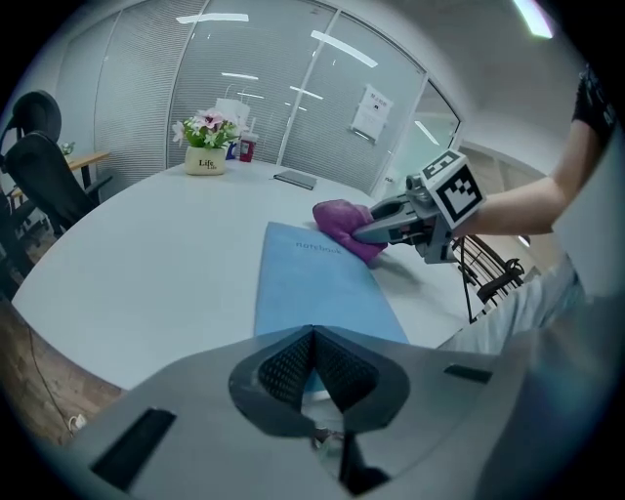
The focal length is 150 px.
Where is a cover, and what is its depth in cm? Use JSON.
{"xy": [312, 283], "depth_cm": 15.8}
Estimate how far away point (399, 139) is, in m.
1.273
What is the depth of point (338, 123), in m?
1.117
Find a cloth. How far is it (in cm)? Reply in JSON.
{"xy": [342, 217], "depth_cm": 23.4}
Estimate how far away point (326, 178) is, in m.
1.442
